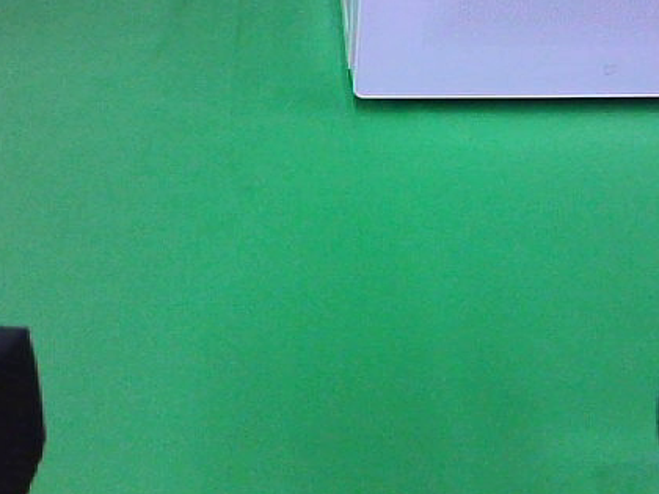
Prompt: Is the spot at pixel x=565, y=145 nearer to the camera than the spot at pixel x=0, y=18, or the other way round?
Response: The spot at pixel x=565, y=145

Prompt: How far from the spot at pixel x=320, y=184 is the spot at pixel x=565, y=145?
Response: 16.9 centimeters

Prompt: Am I right that the spot at pixel x=320, y=184 is closer to the camera than the spot at pixel x=82, y=454, or not?
Response: No

Prompt: For this image, determine the depth of the spot at pixel x=7, y=54.
Response: 57.5 centimeters

Prompt: Estimate depth: the spot at pixel x=316, y=46.
Response: 58.1 centimeters

Prompt: From this vantage point, how far off is the spot at pixel x=13, y=126?
Response: 52.7 centimeters

